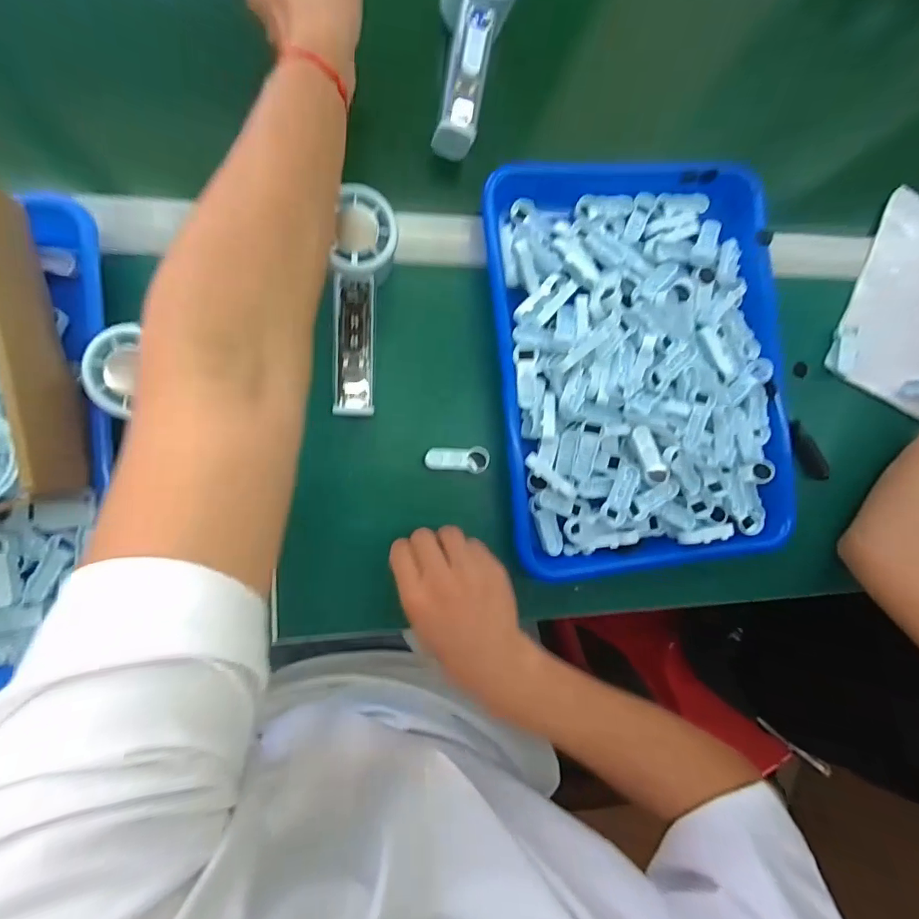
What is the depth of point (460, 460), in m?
0.395
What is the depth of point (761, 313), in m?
0.383
